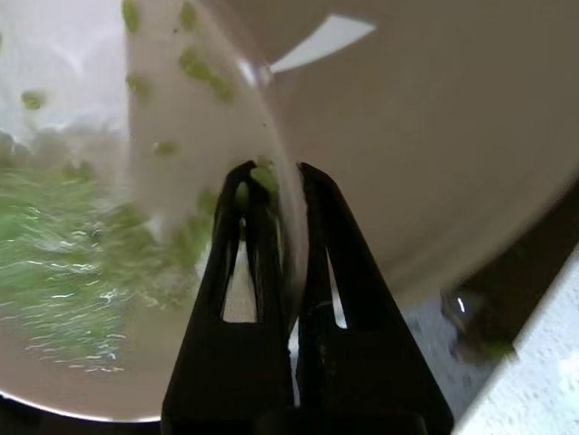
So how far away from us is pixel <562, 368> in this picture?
Roughly 324 mm from the viewpoint.
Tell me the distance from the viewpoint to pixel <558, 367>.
Close to 324 mm.
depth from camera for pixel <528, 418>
Looks like 345 mm.
